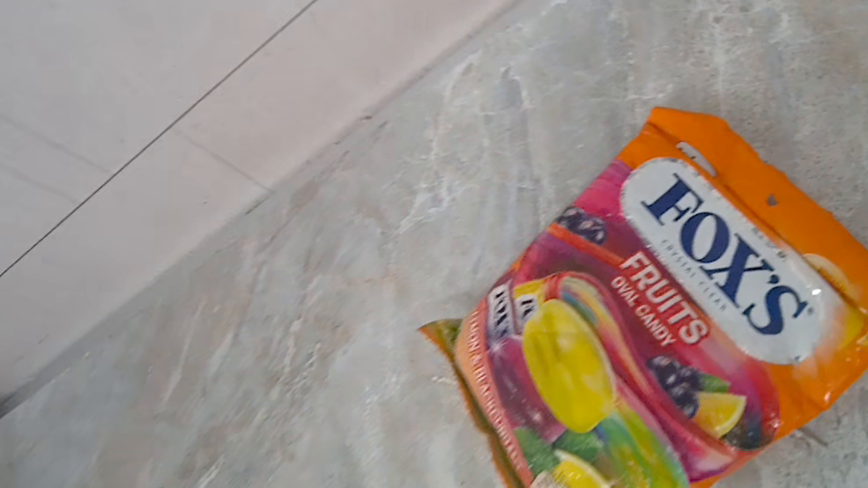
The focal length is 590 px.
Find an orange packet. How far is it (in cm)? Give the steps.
Location: (673, 332)
Edges: (500, 474), (809, 197)
Apparent size = √((809 − 500)² + (474 − 197)²) = 415 px
True size ≈ 15.9 cm
Distance from the camera = focal length × true size ÷ apparent size = 590 × 15.9 ÷ 415 = 22.6 cm
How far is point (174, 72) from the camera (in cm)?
38.6
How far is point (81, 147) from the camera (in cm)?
40.7
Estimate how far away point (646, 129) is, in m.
0.270
